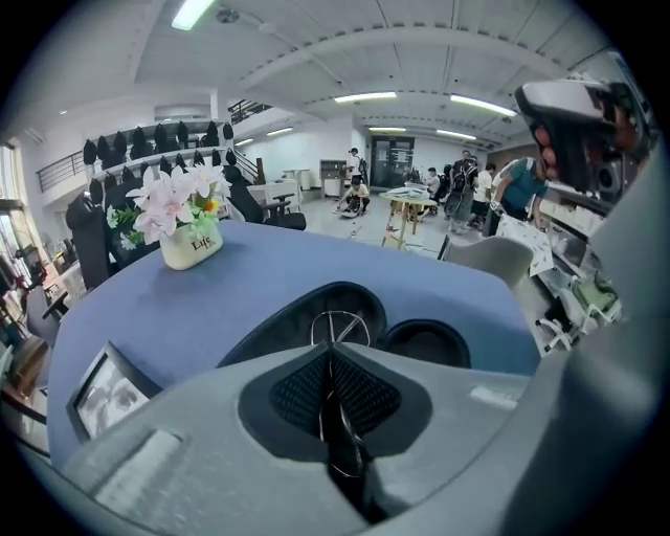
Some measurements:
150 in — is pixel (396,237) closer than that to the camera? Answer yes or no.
Yes.
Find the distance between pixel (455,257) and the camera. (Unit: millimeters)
695 mm.
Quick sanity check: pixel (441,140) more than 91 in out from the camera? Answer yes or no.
Yes.
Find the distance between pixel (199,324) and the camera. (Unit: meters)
0.15 m.
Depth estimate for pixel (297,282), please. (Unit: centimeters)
22 cm.
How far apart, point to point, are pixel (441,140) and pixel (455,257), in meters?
6.69 m.
